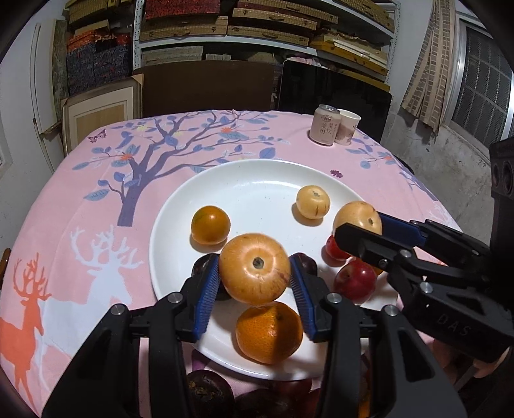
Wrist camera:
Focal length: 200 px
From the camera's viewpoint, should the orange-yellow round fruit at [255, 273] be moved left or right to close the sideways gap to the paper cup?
right

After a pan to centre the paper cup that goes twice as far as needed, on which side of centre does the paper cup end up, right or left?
left

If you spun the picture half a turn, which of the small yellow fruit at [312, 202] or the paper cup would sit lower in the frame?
the paper cup

